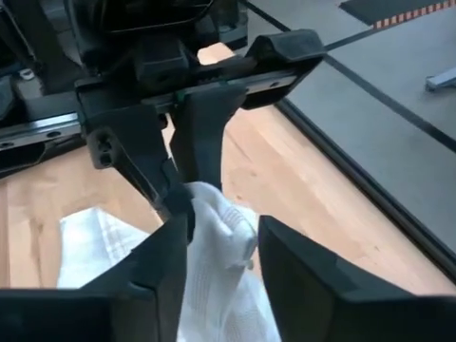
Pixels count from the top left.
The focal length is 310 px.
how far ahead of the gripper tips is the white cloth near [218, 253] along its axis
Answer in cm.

~1.0 cm

